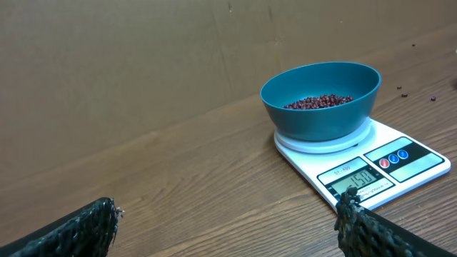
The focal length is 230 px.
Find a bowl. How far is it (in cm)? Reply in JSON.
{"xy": [346, 78], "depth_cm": 38.1}
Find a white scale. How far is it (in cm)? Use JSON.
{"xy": [375, 160], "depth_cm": 29.4}
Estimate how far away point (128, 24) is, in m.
0.502
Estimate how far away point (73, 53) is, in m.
0.498
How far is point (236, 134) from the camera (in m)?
0.480
